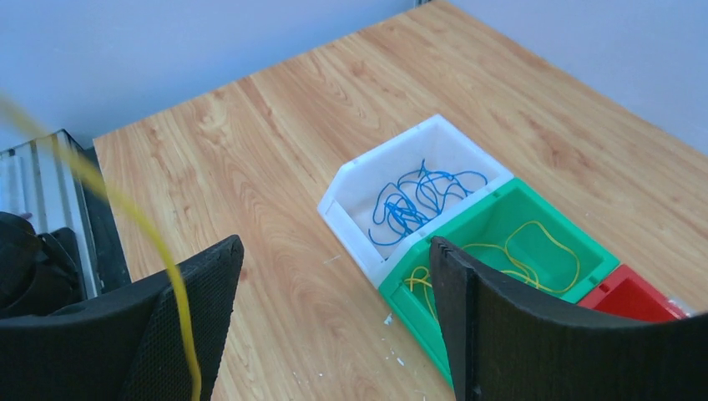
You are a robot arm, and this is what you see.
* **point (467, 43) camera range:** 0.645 m
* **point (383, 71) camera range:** 0.614 m
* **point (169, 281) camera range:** 0.094 m
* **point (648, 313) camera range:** 0.303 m
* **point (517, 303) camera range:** 0.078 m
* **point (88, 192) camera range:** 0.505 m
